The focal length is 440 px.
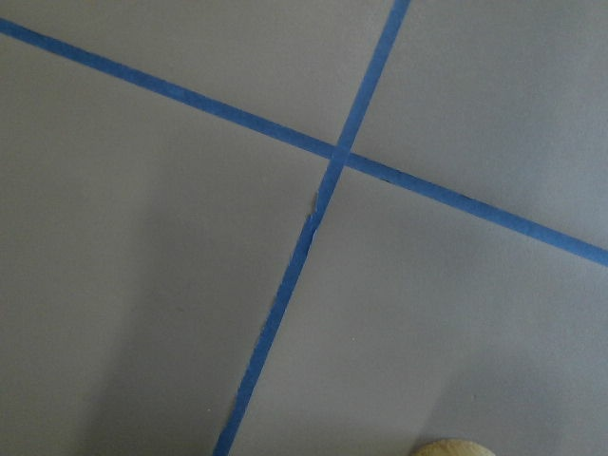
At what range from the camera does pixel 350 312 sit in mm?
299

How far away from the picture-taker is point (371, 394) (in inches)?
11.75

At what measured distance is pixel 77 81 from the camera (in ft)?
0.995

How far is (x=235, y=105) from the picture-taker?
301 millimetres

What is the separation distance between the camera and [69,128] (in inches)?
11.95

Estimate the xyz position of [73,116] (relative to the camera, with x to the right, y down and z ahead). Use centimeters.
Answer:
(-16.0, -7.6, 30.3)

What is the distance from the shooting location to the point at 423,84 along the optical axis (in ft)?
0.976

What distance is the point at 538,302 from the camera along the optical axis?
0.296 meters

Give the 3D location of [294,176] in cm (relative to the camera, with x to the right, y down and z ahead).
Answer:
(-0.8, -3.4, 30.0)

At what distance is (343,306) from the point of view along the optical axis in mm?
299

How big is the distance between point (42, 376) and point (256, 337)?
0.500 feet

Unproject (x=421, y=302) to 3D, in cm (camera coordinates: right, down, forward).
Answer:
(7.9, 5.2, 29.8)

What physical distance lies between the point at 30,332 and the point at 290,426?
191mm

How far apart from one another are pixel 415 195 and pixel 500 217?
5.9 centimetres

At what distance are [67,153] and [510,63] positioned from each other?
1.013ft

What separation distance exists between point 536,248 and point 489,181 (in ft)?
0.179

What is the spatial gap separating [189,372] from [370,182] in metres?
0.179

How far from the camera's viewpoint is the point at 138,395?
0.993 ft
